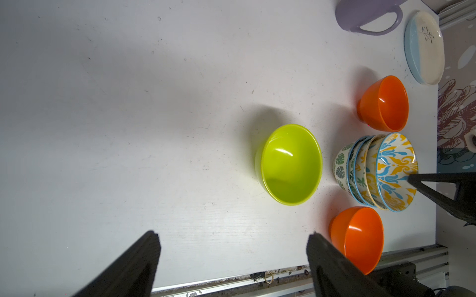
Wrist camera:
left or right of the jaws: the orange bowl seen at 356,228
Right.

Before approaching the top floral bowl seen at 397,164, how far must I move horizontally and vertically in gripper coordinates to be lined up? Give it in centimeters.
29.2 cm right, 7.6 cm down.

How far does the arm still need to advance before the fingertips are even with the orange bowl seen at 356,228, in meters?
0.168 m.

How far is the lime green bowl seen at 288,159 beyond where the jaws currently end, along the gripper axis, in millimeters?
185 mm.

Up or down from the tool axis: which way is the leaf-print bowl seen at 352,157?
Down.

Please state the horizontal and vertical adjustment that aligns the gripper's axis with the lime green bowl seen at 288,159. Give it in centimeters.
9.2 cm right, 6.2 cm down.

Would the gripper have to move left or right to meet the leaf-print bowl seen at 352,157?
Right.

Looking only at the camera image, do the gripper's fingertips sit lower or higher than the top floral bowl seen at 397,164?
Lower.

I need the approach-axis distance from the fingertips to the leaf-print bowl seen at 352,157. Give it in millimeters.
187 mm.

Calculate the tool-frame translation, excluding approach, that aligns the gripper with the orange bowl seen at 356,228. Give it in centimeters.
24.6 cm right, 20.6 cm down.

